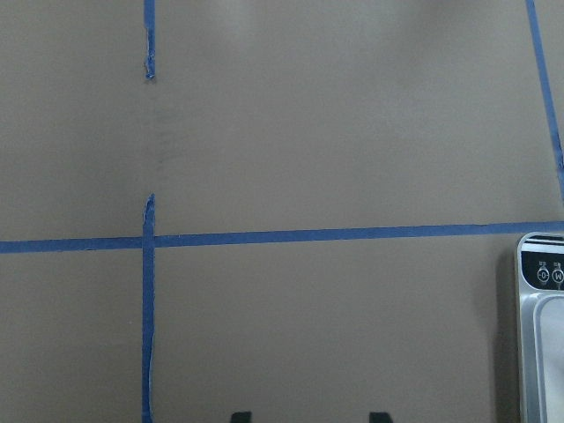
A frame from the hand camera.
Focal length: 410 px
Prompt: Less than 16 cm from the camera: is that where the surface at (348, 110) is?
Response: No

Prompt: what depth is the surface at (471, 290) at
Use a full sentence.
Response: The distance between the lens and the surface at (471, 290) is 37.7 cm.

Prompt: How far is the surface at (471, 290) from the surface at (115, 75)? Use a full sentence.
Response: As the crow flies, the surface at (471, 290) to the surface at (115, 75) is 38.1 cm.

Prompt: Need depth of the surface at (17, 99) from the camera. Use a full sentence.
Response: The scene depth at the surface at (17, 99) is 35.9 cm.

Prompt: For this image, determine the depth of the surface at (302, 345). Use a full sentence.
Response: The surface at (302, 345) is at a depth of 35.1 cm.

